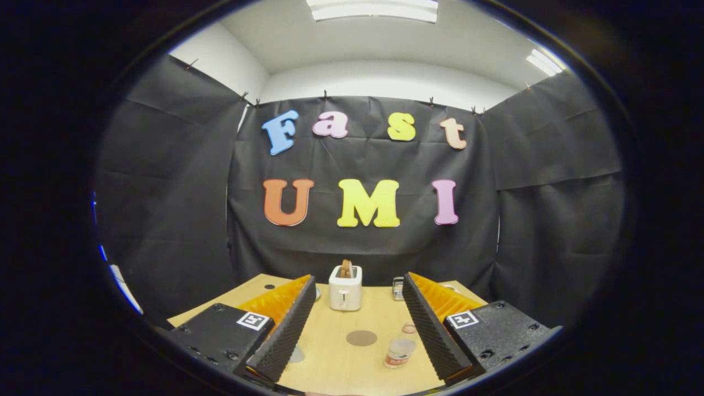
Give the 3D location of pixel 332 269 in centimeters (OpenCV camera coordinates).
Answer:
(-11.0, 45.2, 94.0)

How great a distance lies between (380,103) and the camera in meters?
1.129

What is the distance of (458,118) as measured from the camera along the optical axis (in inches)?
42.96

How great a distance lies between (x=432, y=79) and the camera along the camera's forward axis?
3.974 ft

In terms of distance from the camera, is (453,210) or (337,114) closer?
(453,210)

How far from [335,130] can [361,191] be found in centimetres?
49.7

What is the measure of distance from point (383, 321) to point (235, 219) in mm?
1065

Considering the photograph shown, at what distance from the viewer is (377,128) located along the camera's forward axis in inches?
43.00

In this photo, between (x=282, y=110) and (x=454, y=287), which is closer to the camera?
(x=454, y=287)

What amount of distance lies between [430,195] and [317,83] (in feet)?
4.589

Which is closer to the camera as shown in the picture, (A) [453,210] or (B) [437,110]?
(A) [453,210]

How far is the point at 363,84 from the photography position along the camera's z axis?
123.5 centimetres

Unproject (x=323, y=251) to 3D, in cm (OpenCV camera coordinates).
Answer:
(-15.7, 33.6, 95.9)

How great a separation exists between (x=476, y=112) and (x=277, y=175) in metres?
1.640

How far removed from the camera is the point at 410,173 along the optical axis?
40.80 inches

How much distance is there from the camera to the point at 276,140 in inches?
43.76

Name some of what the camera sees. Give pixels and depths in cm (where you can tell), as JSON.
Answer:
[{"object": "coaster", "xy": [361, 337], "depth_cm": 39.8}, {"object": "bottle", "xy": [398, 352]}, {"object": "tabletop", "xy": [336, 360]}, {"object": "toaster", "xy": [345, 289], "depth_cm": 56.3}]

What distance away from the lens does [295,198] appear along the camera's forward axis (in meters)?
1.033
